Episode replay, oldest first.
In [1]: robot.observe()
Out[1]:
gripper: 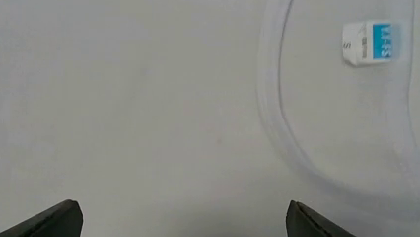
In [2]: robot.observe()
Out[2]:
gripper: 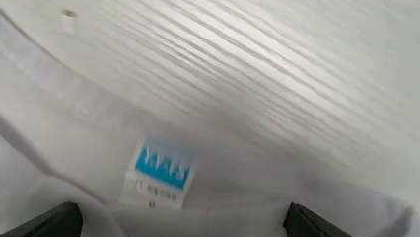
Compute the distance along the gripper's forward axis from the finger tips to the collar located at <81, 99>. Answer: 3.3 cm.
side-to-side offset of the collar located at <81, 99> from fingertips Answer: Left by 4.0 cm.
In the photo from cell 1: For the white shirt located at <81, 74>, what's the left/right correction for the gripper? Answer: Left by 7.6 cm.
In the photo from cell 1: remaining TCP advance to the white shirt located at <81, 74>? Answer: 13.6 cm.
